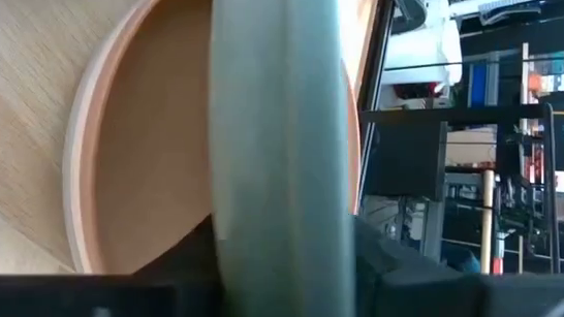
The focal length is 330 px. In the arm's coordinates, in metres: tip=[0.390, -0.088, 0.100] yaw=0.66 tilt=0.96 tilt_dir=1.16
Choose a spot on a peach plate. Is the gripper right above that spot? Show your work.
Peach plate: pixel (141, 145)
Spot straight below the gripper: (159, 191)
Offset right in the image ≈ -0.010 m
Offset up in the image ≈ 0.019 m
Image right, in the arm's axes = (cos(yaw), sin(yaw)) = (cos(0.66), sin(0.66)) = (0.790, 0.613)
Image up, in the arm's axes = (-sin(yaw), cos(yaw)) = (-0.613, 0.790)
Move = offset right × image right + offset up × image up = -0.010 × (0.790, 0.613) + 0.019 × (-0.613, 0.790) = (-0.020, 0.009) m
Target = tip + move = (0.390, -0.088) + (-0.020, 0.009) = (0.370, -0.079) m
Length of the move = √((-0.020)² + 0.009²) = 0.022 m
Lined up (within 0.02 m)? 0.022 ≥ 0.02, so no
